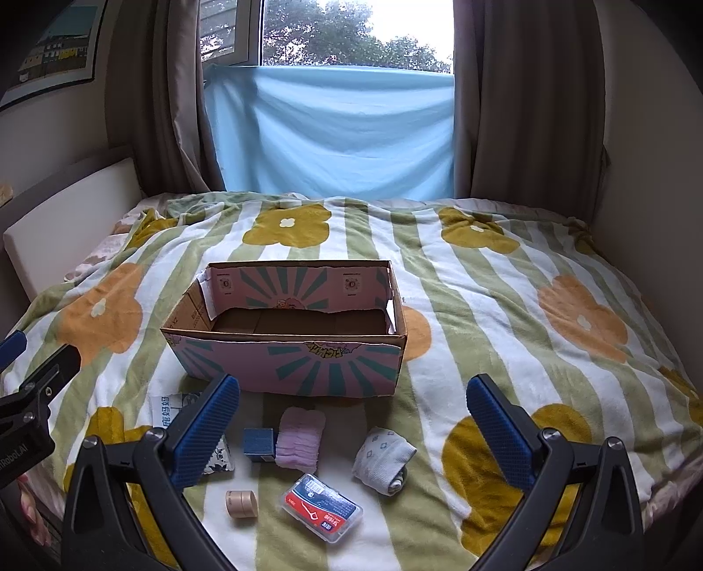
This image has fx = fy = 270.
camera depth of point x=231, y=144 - 38.9 inches.
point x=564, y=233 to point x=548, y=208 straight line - 10.8 inches.
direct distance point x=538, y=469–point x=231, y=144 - 52.9 inches.
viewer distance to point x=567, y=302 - 18.8 inches.
